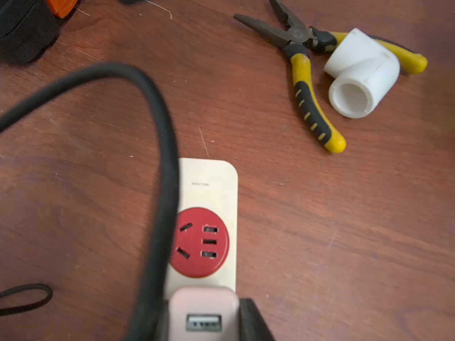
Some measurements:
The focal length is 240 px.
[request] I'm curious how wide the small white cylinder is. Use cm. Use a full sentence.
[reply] The width of the small white cylinder is 4.3 cm.
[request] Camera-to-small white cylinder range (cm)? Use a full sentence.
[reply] The range from the camera to the small white cylinder is 15.9 cm.
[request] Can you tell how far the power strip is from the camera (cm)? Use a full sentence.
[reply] Seen from the camera, the power strip lies at a depth of 15.6 cm.
